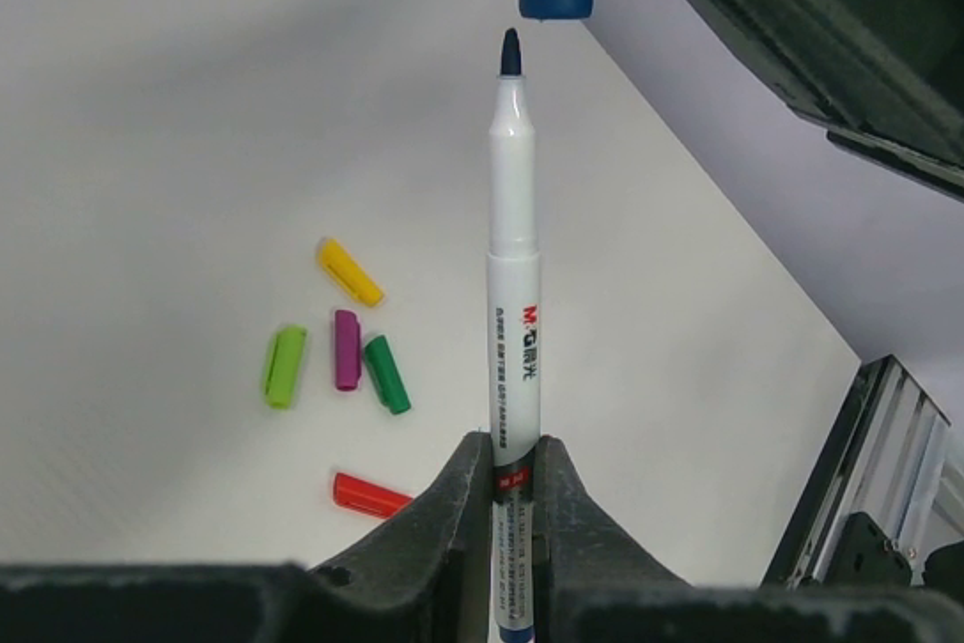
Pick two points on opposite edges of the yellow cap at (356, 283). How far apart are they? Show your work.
Real size ≈ 4.2 cm
Edges: (321, 245), (375, 304)
Size in the image = √((375 − 321)² + (304 − 245)²) = 80 px
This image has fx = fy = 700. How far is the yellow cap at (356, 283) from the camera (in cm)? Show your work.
Distance = focal length × real size / size in the image = 700 × 4.2 / 80 = 36.8 cm
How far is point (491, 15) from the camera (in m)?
0.53
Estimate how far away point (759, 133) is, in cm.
60.4
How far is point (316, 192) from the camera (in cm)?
38.9
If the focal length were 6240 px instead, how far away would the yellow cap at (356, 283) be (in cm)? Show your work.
Distance = focal length × real size / size in the image = 6240 × 4.2 / 80 = 327.6 cm
